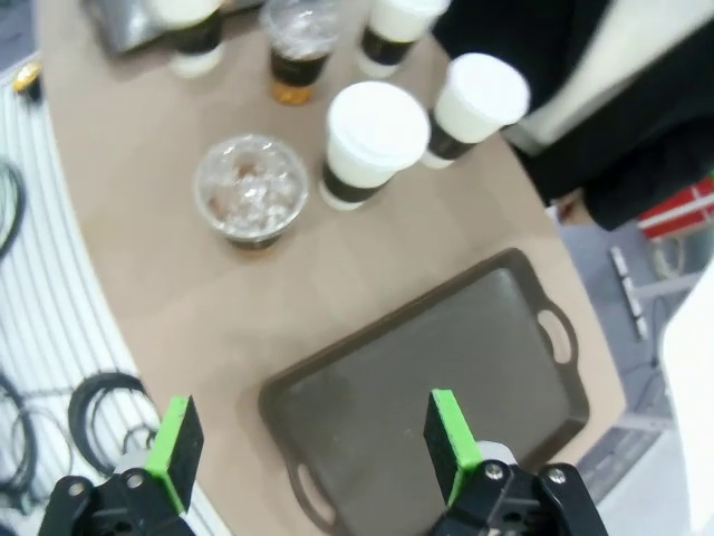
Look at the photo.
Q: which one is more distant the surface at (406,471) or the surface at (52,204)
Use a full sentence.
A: Comparing how far the surface at (406,471) and the surface at (52,204) are from the camera, the farther is the surface at (52,204).
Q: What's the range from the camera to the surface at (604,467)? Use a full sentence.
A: Measured from the camera, the surface at (604,467) is 1635 mm away.
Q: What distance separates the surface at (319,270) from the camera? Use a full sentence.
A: The camera sees the surface at (319,270) at a depth of 466 mm.
